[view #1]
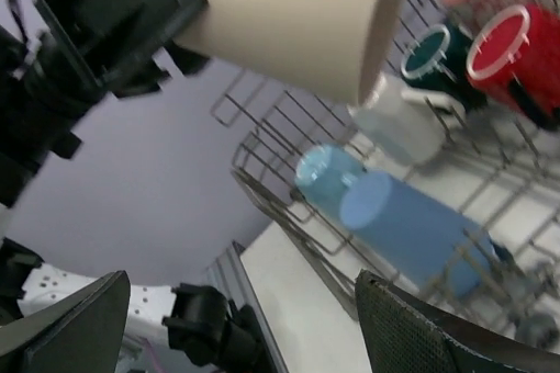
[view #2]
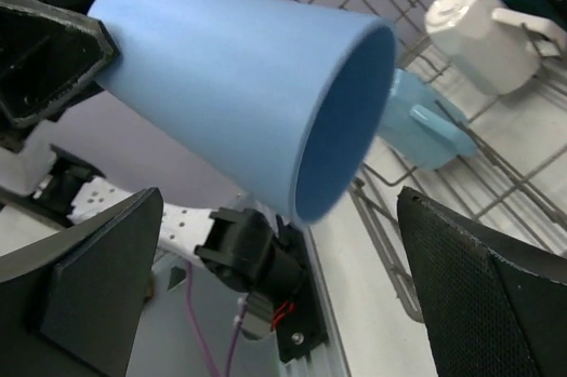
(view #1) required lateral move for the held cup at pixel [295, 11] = right
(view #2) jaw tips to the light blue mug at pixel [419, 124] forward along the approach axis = 20.4 centimeters
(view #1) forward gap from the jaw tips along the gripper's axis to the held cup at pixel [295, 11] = 13.3 centimeters
